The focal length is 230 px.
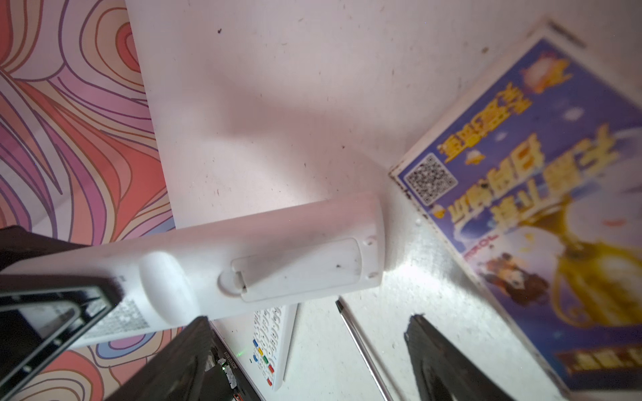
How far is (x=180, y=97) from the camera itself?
31.6 centimetres

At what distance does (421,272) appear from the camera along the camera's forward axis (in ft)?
0.374

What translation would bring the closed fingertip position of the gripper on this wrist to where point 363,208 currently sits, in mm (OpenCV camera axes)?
(27, -47, 10)

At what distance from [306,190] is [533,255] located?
0.121 meters

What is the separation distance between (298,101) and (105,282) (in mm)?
137

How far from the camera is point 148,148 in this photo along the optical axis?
0.535m

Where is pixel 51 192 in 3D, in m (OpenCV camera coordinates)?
(-0.508, -0.015, 0.443)

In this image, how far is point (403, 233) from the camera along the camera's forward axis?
117mm

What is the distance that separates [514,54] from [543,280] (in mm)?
62

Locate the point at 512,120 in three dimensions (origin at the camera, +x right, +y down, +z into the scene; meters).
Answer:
(0.059, -0.022, 0.065)

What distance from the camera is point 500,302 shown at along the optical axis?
3.02 inches

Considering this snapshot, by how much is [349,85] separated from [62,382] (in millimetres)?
807

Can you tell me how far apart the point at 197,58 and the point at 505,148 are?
0.956 feet

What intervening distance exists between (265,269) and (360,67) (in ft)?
0.342

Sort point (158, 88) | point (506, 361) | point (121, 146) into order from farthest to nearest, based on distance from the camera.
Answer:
point (121, 146) → point (158, 88) → point (506, 361)

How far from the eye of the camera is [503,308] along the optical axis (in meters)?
0.076

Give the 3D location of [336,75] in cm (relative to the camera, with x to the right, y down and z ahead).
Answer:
(1.5, -6.5, 12.4)

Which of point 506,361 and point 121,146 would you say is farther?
point 121,146

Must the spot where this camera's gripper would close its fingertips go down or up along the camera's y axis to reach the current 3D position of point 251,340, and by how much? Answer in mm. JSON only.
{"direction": "down", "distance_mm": 138}

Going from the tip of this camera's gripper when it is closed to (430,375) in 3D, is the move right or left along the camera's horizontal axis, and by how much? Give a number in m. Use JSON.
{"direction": "right", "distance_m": 0.045}

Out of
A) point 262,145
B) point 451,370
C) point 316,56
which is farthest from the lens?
point 262,145

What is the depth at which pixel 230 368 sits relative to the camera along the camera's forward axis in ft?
1.319

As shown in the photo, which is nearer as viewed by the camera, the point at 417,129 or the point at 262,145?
the point at 417,129

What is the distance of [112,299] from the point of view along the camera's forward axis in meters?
0.103

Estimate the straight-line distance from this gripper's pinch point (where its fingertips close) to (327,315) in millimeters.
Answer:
94

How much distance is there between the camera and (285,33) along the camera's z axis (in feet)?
0.474

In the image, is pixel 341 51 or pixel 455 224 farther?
pixel 341 51
